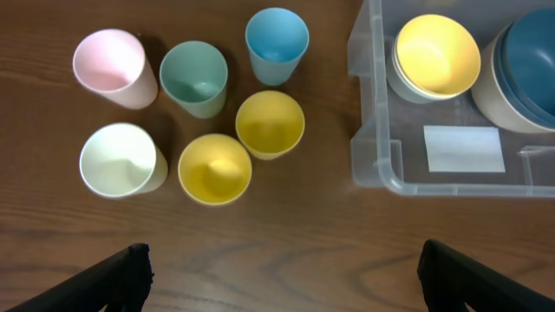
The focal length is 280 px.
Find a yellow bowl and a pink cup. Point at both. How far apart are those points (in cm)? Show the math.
Yellow bowl: pixel (270, 116), depth ≈ 37.4 cm
Pink cup: pixel (113, 70), depth ≈ 36.0 cm
Difference across the image ≈ 21.1 cm
Depth difference = 37.4 − 36.0 = 1.4 cm
Total distance = √(difference across the image² + depth difference²) = √(21.1² + 1.4²) = 21.1 cm
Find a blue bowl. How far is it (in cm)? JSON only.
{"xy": [529, 48], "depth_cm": 39.7}
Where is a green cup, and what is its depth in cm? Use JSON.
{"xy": [193, 68], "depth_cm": 36.5}
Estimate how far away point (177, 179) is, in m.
0.376
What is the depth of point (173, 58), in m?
0.330
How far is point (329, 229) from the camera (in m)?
0.383
